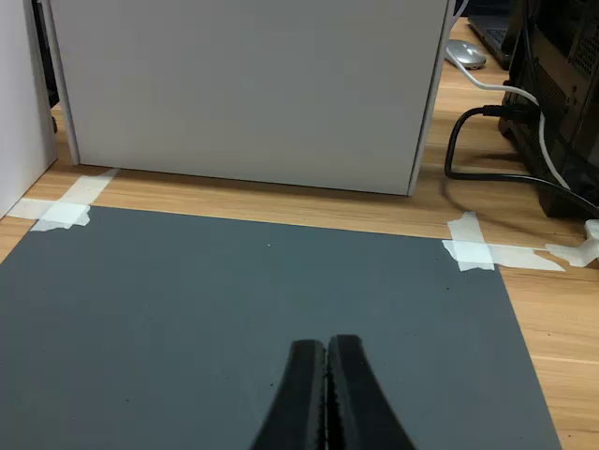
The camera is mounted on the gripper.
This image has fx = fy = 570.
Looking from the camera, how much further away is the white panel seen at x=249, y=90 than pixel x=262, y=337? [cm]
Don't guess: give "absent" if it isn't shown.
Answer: 12.6
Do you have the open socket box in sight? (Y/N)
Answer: N.
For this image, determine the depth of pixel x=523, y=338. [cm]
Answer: 42.1
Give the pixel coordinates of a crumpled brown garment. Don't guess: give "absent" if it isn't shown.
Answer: absent
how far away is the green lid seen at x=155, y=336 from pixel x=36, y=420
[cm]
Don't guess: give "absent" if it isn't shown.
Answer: absent
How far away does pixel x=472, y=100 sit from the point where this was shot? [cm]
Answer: 82.4
